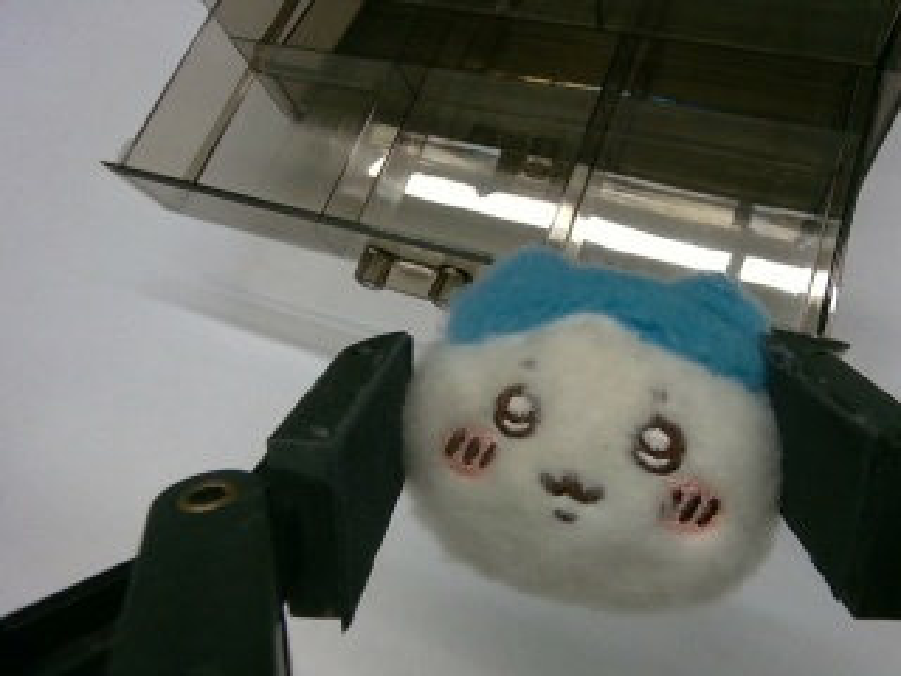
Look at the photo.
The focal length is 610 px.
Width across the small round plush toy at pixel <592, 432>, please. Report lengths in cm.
5.2 cm

